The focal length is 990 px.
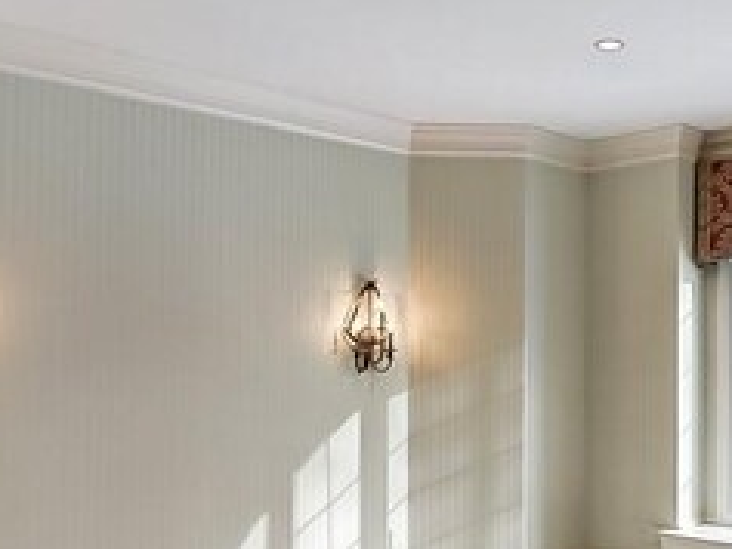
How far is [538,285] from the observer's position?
5.76m

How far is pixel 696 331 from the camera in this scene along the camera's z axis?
5666 millimetres

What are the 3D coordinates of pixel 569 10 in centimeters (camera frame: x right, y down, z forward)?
(78, -98, 379)

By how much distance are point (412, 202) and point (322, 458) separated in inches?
60.9

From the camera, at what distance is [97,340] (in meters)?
4.59

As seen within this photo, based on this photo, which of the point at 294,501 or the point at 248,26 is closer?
the point at 248,26

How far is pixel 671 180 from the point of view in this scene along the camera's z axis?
5.68 meters

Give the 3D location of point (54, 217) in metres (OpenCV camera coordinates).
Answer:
(-1.28, -0.21, 4.52)

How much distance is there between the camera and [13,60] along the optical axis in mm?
4441

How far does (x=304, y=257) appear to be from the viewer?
530cm

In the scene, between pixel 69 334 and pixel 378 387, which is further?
pixel 378 387

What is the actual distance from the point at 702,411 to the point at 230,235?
2.86m

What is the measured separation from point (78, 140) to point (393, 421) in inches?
84.6

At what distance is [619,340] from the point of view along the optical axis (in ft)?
19.2

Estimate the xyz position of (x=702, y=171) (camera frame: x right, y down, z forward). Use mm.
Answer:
(1982, -612, 5722)

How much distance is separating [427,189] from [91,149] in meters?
1.89

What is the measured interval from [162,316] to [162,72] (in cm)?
109

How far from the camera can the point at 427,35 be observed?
416 centimetres

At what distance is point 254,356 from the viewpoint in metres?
5.07

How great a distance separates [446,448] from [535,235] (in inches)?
52.7
